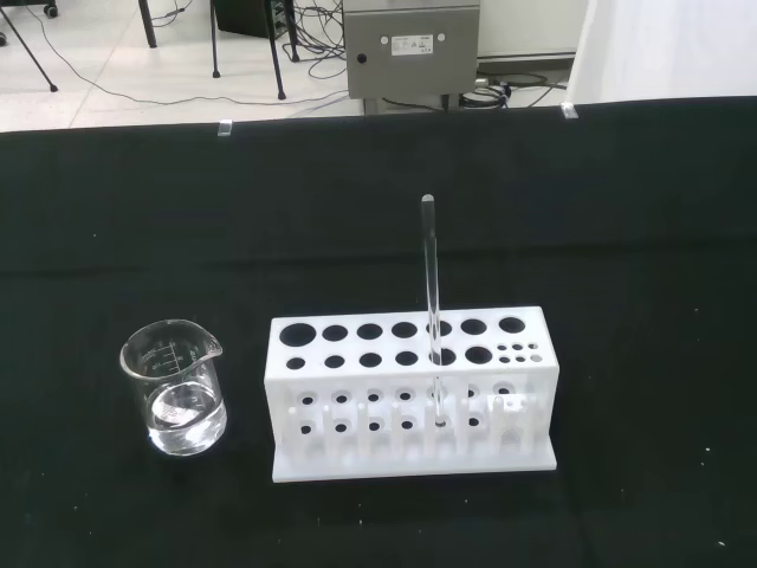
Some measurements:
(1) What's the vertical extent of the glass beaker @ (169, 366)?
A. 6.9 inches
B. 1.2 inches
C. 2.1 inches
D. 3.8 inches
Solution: D.
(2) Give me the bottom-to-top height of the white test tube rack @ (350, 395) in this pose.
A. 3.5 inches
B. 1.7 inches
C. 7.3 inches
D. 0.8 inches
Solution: A.
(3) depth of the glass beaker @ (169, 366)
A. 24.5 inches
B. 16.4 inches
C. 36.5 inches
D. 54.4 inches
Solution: A.
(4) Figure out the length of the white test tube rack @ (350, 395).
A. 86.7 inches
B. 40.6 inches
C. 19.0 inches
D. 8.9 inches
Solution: D.
